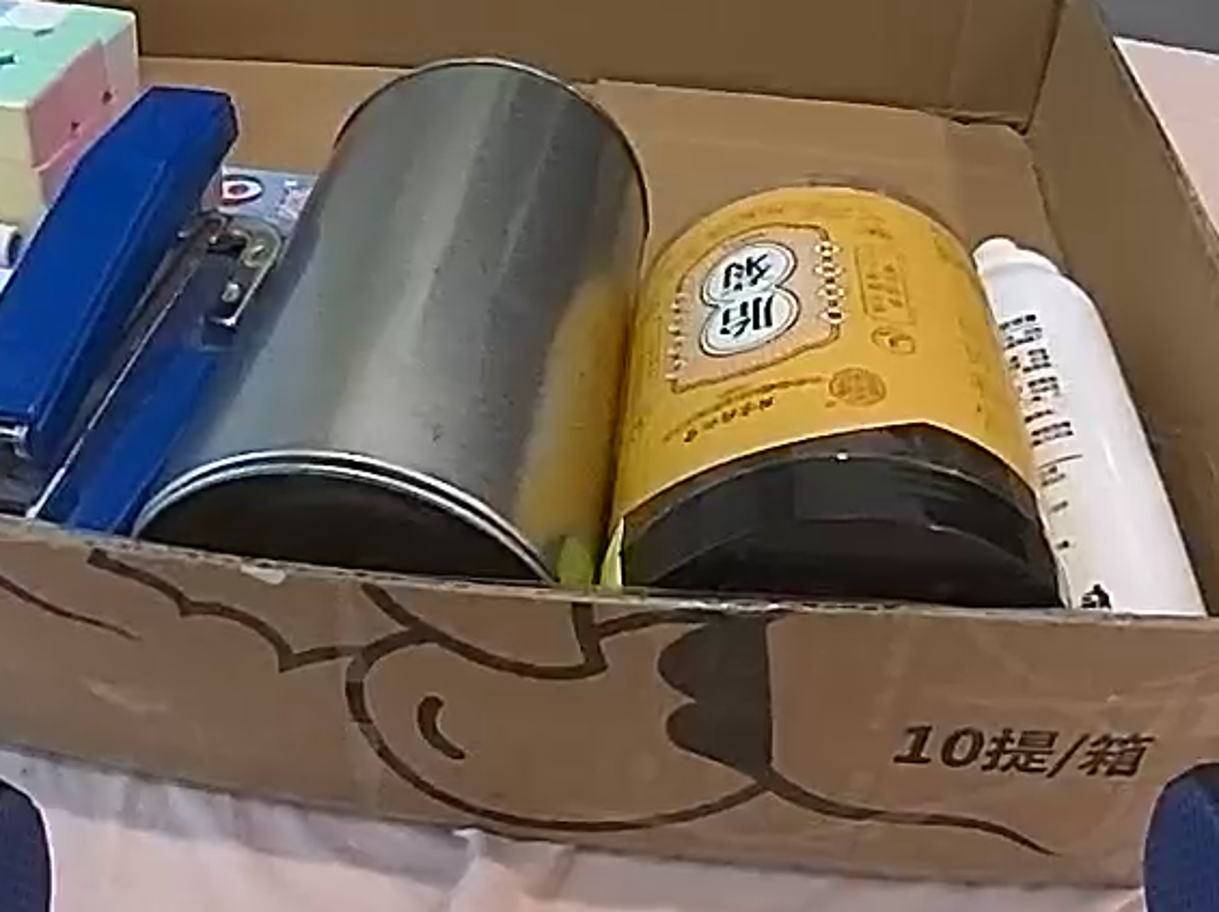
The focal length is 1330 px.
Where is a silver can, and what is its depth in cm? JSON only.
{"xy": [415, 406], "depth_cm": 23.4}
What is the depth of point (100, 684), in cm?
23.3
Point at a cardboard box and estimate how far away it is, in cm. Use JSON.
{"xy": [691, 727], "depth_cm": 22.0}
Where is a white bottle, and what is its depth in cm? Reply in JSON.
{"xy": [1110, 524], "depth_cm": 26.0}
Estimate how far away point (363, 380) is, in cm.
23.8
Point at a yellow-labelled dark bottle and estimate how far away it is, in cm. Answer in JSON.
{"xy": [823, 425], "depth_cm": 22.5}
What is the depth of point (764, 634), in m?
0.204
